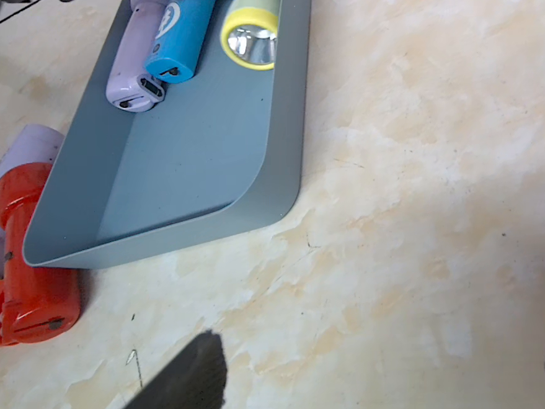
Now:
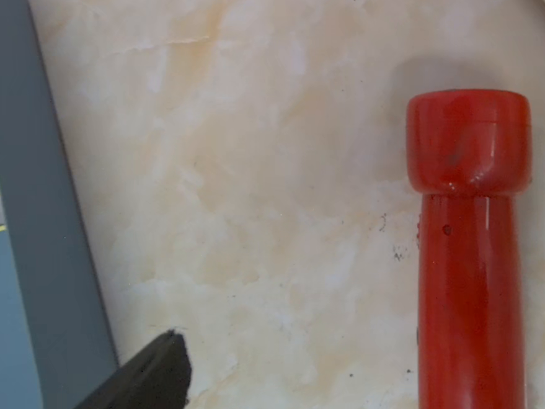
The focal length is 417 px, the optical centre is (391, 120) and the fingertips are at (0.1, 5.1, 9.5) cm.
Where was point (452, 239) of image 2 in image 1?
out of view
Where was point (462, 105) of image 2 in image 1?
out of view
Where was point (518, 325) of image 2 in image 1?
out of view
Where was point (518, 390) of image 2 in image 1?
out of view
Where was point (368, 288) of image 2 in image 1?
[538, 168]
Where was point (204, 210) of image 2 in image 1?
[404, 86]
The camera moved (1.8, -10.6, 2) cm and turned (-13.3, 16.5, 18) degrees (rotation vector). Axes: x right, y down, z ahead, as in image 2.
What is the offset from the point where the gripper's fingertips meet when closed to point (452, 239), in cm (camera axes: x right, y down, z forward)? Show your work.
In image 1: out of view, so can't triangulate
Depth by eye ≈ 14.1 cm
Right of the camera ≈ 2.0 cm
Down from the camera ≈ 3.7 cm
From the fingertips = (right, down, depth) − fingertips = (2.0, 3.7, 14.1) − (0.1, 5.1, 9.5) = (1.9, -1.4, 4.6) cm
Between the fingers? no
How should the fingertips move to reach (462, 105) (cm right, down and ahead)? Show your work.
In image 1: out of view, so can't triangulate
Depth by eye ≈ 14.0 cm
Right of the camera = (x − centre x) × depth / focal length = (462 − 391) × 14.0 / 417 = 2.4 cm
Down from the camera = (y − centre y) × depth / focal length = (105 − 120) × 14.0 / 417 = -0.5 cm
From the fingertips = (right, down, depth) − fingertips = (2.4, -0.5, 14.0) − (0.1, 5.1, 9.5) = (2.3, -5.6, 4.5) cm
Between the fingers? no
